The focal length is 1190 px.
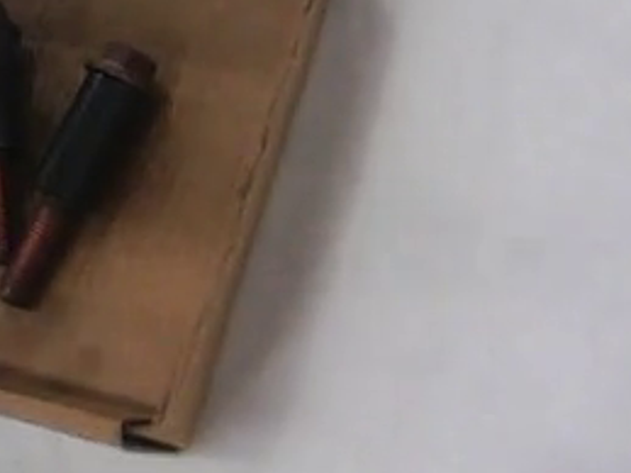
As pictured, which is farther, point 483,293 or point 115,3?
point 115,3

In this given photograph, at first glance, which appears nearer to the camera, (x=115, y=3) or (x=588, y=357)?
(x=588, y=357)

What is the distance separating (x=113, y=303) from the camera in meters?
0.30

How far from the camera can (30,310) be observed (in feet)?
1.01

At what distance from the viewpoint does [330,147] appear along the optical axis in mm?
306

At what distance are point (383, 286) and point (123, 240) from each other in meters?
0.07

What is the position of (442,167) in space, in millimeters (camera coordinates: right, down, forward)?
(31, -17, 298)

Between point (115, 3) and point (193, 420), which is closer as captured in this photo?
point (193, 420)

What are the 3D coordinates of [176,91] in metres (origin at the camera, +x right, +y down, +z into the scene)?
(-0.037, -0.039, 0.317)

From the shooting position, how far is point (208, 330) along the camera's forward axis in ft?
0.88

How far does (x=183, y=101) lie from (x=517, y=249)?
0.314 feet

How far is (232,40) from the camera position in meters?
0.32

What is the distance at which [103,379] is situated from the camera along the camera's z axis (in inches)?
11.75

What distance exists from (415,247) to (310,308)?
1.17 inches

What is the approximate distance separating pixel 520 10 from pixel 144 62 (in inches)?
3.76

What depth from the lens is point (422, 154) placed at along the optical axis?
0.985ft

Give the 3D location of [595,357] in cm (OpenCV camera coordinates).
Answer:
(6.4, 2.8, 27.8)

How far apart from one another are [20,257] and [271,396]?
7.5cm

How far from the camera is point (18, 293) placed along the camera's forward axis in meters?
0.30

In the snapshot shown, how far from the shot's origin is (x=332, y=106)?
1.016ft

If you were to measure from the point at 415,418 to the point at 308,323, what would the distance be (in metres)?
0.04
